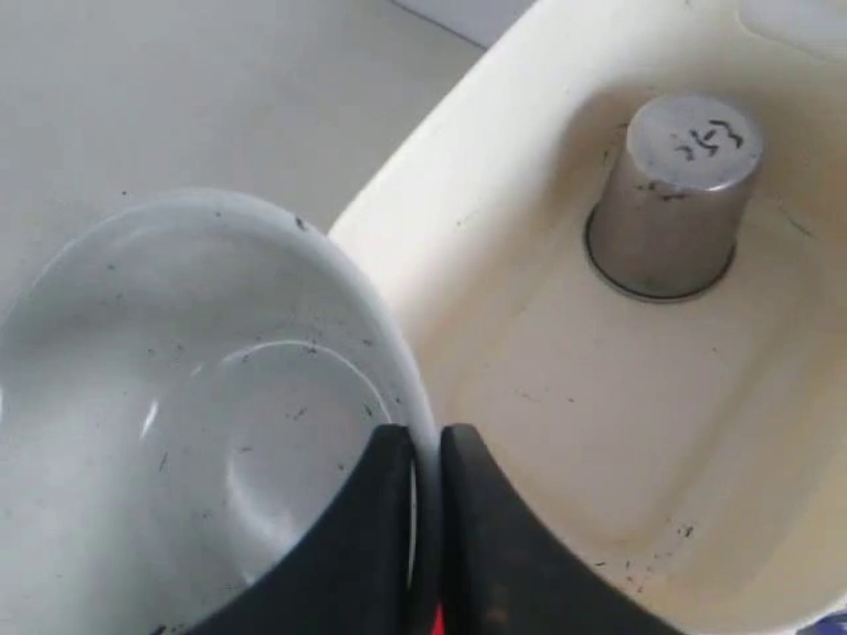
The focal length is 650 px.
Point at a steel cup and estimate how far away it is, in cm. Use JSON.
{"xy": [675, 192], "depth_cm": 28.2}
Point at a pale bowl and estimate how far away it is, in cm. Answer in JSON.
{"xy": [184, 397], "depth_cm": 16.1}
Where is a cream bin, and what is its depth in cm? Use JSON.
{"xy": [556, 384], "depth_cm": 32.5}
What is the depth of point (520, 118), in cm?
28.3
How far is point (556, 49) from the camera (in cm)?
27.4
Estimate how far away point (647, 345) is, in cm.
32.7
